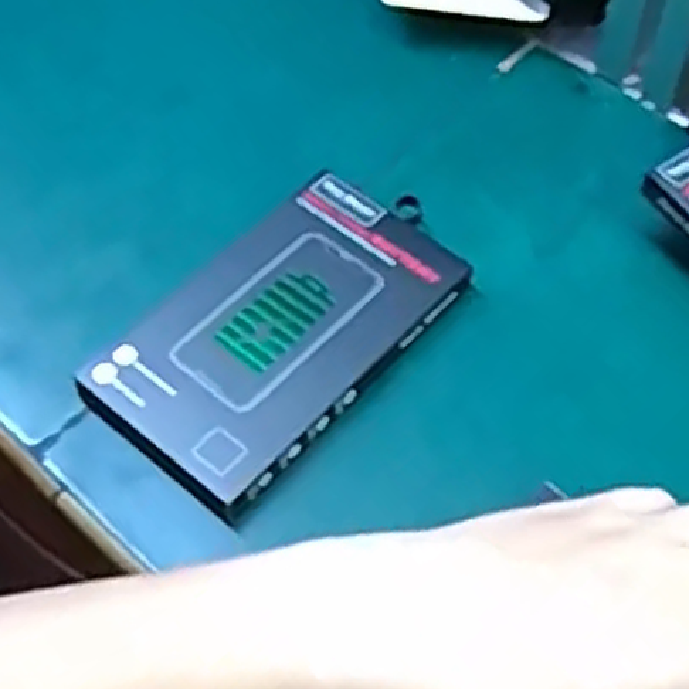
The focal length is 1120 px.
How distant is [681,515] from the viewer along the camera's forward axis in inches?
13.09

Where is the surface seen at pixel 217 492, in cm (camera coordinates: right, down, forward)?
(-4.2, 4.9, 37.2)

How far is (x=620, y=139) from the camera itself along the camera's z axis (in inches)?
19.20

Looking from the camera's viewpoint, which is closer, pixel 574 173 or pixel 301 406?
pixel 301 406

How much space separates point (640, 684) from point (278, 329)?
181mm

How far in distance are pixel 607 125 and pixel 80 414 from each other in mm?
260

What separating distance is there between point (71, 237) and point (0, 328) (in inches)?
1.93

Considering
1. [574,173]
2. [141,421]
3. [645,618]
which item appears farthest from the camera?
[574,173]

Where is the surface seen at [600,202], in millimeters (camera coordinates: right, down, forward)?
(108, -60, 470)

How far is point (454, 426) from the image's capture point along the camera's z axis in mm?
405

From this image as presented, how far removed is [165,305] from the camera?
0.414 meters

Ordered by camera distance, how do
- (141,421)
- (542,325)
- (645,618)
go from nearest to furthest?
(645,618) → (141,421) → (542,325)

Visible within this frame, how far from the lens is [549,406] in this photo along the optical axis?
41.3 cm

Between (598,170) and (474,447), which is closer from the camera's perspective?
(474,447)

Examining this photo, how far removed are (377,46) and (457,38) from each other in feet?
0.121

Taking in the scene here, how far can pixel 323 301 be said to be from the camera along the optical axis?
0.416 meters

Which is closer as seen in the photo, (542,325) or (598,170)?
(542,325)

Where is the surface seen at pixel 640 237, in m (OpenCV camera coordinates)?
(0.123, -0.044, 0.460)

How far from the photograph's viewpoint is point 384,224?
43.7 cm

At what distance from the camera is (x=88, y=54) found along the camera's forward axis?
503 mm

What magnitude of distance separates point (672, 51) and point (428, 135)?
10.8 cm

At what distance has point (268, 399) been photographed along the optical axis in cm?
39.0

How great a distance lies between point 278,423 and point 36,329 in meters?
0.106
